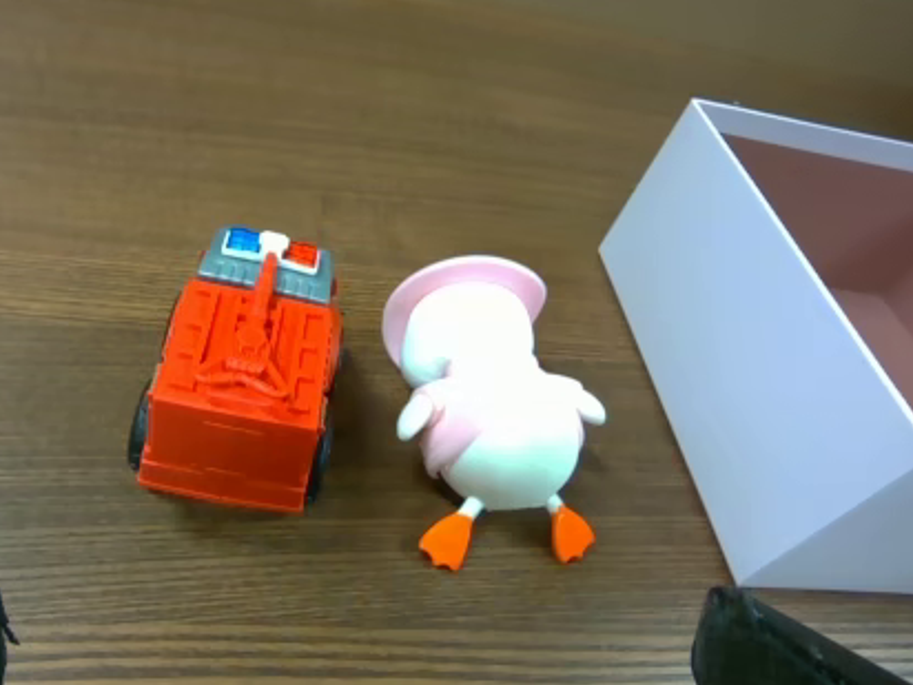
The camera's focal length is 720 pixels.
Q1. State the lateral offset of the pink toy at (x=497, y=413) with respect to the gripper tips. Use centimeters.
A1. 4.8 cm to the right

Q2. How far forward of the tool tip is the pink toy at (x=497, y=413), along the tool axis (centimeters)?
A2. approx. 13.4 cm

